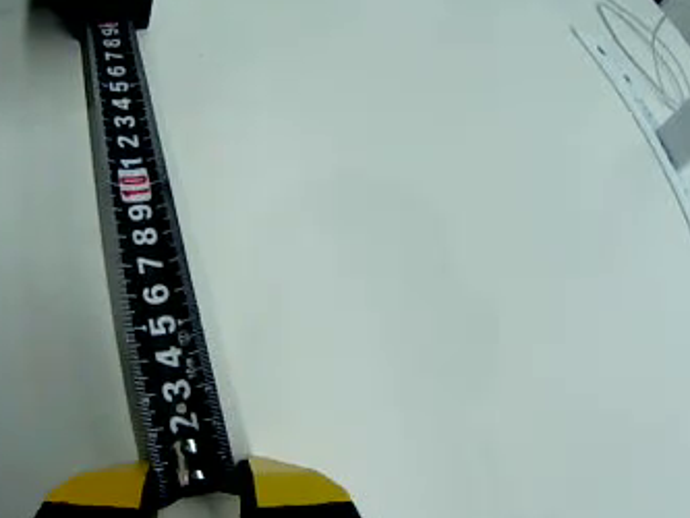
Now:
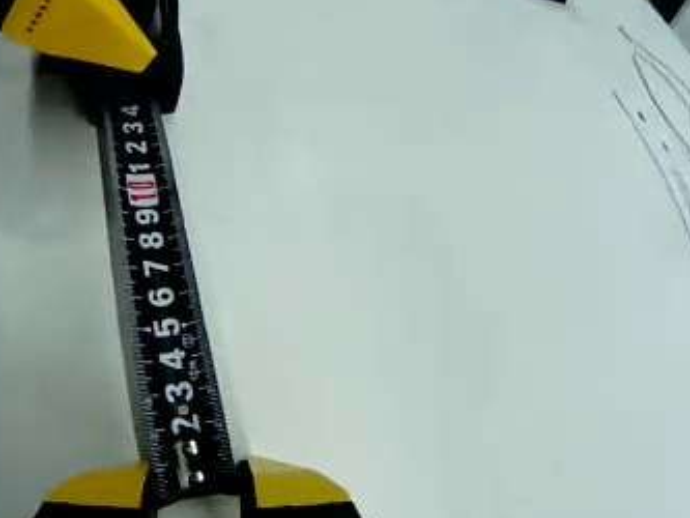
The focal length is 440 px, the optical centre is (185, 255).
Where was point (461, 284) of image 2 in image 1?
[415, 171]
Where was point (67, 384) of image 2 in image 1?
[49, 250]
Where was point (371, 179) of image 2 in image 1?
[326, 84]
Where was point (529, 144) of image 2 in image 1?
[483, 66]
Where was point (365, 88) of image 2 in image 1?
[322, 16]
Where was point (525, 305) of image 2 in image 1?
[483, 195]
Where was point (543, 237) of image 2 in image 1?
[499, 141]
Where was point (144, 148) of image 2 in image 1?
[121, 57]
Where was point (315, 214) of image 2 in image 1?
[273, 109]
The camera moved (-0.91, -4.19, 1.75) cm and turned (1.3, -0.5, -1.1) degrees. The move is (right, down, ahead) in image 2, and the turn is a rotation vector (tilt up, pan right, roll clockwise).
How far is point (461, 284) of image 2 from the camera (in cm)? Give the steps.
Same point in image 1: (415, 171)
Lens distortion: too large to triangulate
Depth by eye: about 15.0 cm
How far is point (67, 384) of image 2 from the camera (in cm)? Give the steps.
Same point in image 1: (49, 250)
Lens distortion: too large to triangulate
Depth by eye: about 13.7 cm
